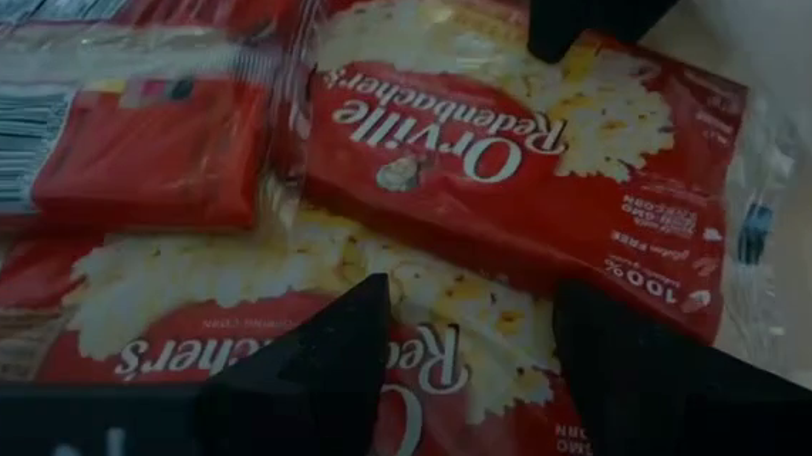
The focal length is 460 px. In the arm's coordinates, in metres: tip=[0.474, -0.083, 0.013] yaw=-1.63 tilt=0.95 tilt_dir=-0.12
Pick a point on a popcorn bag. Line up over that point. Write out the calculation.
Popcorn bag: pixel (539, 168)
Spot straight below the gripper: (479, 300)
Offset right in the image: about 0.013 m
Offset up in the image: about 0.028 m
Image right, in the arm's axes = (cos(yaw), sin(yaw)) = (cos(-1.63), sin(-1.63)) = (-0.059, -0.998)
Image up, in the arm's axes = (-sin(yaw), cos(yaw)) = (0.998, -0.059)
Move = offset right * image right + offset up * image up = 0.013 * (-0.059, -0.998) + 0.028 * (0.998, -0.059) = (0.027, -0.015) m
Goal = tip + move = (0.474, -0.083) + (0.027, -0.015) = (0.501, -0.098) m
Length of the move = sqrt(0.027^2 + (-0.015)^2) = 0.031 m
Lined up before moving (within 0.02 m)? 0.031 >= 0.02, so no
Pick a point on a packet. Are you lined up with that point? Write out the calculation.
Packet: pixel (115, 308)
Spot straight below the gripper: (479, 300)
Offset right in the image: about -0.083 m
Offset up in the image: about -0.005 m
Image right, in the arm's axes = (cos(yaw), sin(yaw)) = (cos(-1.63), sin(-1.63)) = (-0.059, -0.998)
Image up, in the arm's axes = (-sin(yaw), cos(yaw)) = (0.998, -0.059)
Move = offset right * image right + offset up * image up = -0.083 * (-0.059, -0.998) + (-0.005) * (0.998, -0.059) = (0.000, 0.083) m
Goal = tip + move = (0.474, -0.083) + (0.000, 0.083) = (0.474, 0.000) m
Length of the move = sqrt(0.000^2 + 0.083^2) = 0.083 m
Lined up (within 0.02 m)? 0.083 >= 0.02, so no
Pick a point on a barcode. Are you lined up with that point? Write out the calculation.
Barcode: pixel (22, 117)
Spot straight below the gripper: (479, 300)
Offset right in the image: about -0.117 m
Offset up in the image: about 0.040 m
Image right, in the arm's axes = (cos(yaw), sin(yaw)) = (cos(-1.63), sin(-1.63)) = (-0.059, -0.998)
Image up, in the arm's axes = (-sin(yaw), cos(yaw)) = (0.998, -0.059)
Move = offset right * image right + offset up * image up = -0.117 * (-0.059, -0.998) + 0.040 * (0.998, -0.059) = (0.047, 0.114) m
Goal = tip + move = (0.474, -0.083) + (0.047, 0.114) = (0.521, 0.031) m
Length of the move = sqrt(0.047^2 + 0.114^2) = 0.123 m
Lined up (within 0.02 m)? 0.123 >= 0.02, so no
